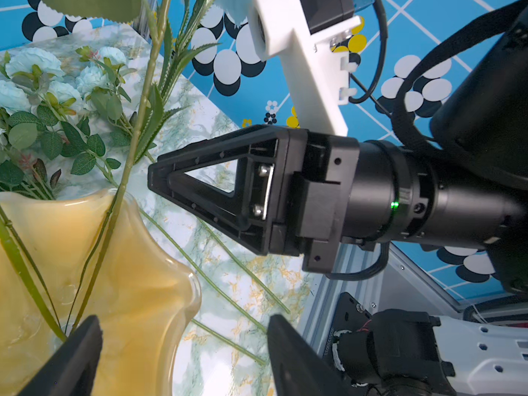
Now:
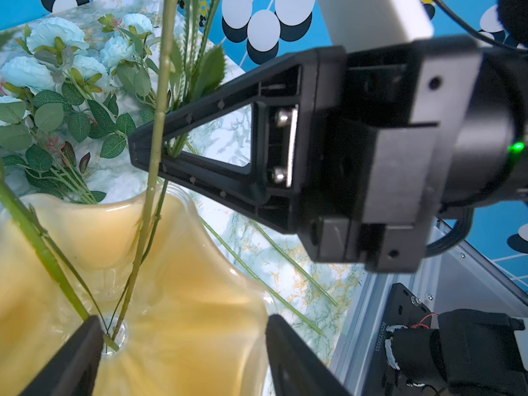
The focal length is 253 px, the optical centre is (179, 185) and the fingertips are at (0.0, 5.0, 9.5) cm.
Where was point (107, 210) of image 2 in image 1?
[65, 205]
